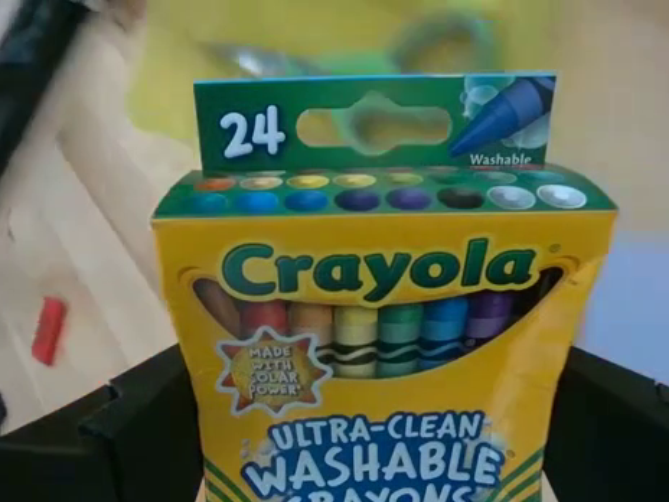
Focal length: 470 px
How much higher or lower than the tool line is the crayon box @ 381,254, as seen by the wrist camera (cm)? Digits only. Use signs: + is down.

-3.3

